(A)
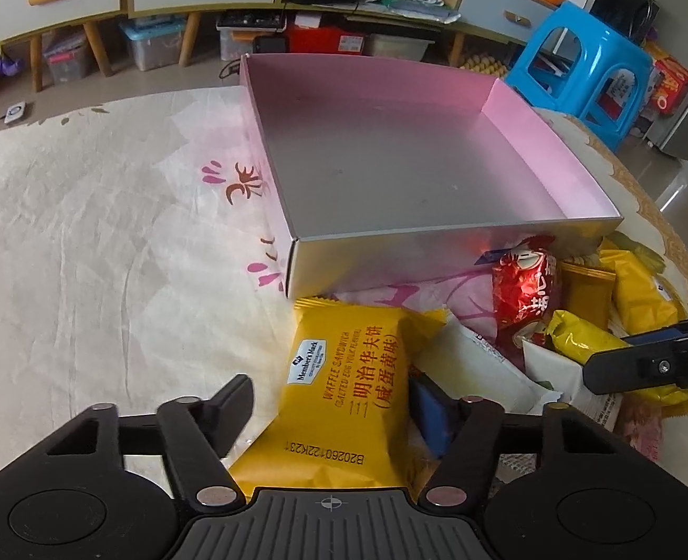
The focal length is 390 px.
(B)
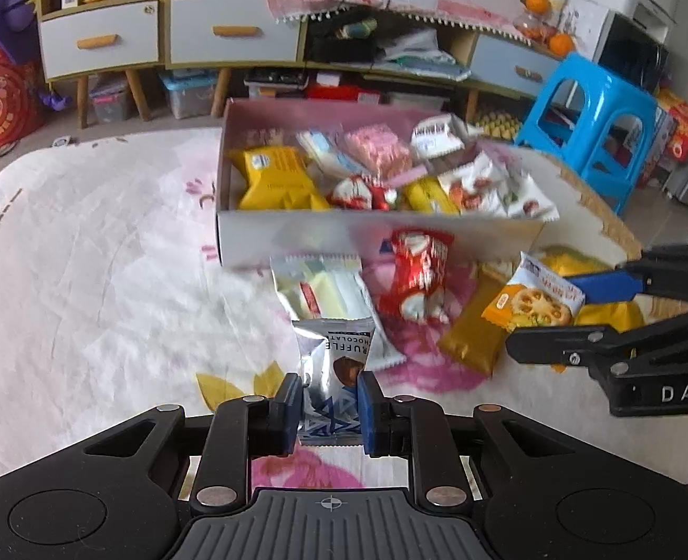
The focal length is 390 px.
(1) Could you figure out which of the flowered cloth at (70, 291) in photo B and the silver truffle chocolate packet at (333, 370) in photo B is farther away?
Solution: flowered cloth
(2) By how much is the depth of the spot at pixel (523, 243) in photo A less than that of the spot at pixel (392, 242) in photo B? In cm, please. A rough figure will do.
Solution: 5
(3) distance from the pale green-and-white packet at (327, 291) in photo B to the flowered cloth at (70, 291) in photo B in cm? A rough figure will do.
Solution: 18
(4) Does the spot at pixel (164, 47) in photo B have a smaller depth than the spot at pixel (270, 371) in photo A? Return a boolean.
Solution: False
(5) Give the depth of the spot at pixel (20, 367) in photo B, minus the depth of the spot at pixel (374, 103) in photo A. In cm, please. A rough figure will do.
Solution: -14
